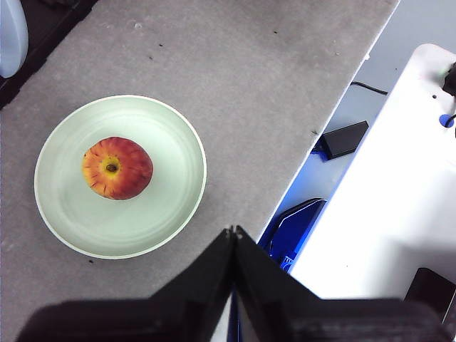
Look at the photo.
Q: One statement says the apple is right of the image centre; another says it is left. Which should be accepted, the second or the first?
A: the second
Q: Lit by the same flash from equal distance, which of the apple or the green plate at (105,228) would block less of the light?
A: the apple
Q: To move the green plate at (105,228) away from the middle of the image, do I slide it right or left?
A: left
